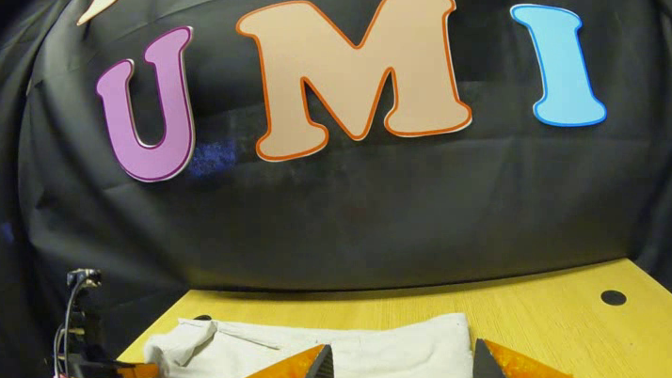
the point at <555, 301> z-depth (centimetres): 41.7
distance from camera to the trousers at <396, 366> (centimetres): 34.5
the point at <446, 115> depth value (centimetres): 47.4
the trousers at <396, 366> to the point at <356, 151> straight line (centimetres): 39.0
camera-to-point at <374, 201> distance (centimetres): 53.7
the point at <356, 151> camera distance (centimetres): 51.1
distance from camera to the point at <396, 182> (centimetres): 51.9
